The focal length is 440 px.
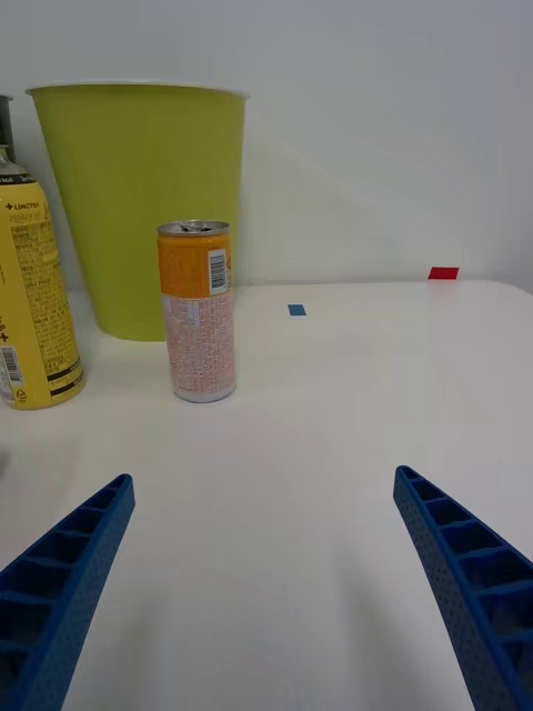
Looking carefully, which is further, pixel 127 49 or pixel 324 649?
pixel 127 49

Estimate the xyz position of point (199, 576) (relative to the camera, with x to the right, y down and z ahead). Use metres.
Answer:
(-0.032, 0.107, 0.211)

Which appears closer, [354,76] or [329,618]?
[329,618]

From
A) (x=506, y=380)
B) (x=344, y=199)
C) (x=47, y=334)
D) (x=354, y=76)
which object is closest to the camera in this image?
(x=47, y=334)

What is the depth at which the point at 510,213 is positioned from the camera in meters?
0.618

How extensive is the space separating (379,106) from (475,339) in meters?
0.312

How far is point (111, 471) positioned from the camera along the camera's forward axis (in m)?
0.276

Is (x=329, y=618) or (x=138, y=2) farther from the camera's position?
(x=138, y=2)

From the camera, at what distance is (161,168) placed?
1.212 feet

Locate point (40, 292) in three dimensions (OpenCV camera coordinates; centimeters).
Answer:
(-15.8, -4.5, 30.5)

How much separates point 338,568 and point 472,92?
0.585 metres

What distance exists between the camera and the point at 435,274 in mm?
650

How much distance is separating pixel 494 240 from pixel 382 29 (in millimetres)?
320

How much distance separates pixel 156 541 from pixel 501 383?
311 mm

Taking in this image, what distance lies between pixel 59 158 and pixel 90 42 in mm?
195

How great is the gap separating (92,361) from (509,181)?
0.588 m

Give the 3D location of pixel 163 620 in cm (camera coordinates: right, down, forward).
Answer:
(-4.5, 11.7, 19.1)

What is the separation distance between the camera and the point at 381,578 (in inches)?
8.27

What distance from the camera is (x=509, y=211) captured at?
617 mm

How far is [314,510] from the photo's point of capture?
24.8 centimetres

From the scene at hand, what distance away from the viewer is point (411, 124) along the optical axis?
54.9 centimetres

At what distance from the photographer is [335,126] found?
54.0 centimetres

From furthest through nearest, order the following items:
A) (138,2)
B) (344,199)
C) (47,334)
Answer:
(344,199) → (138,2) → (47,334)
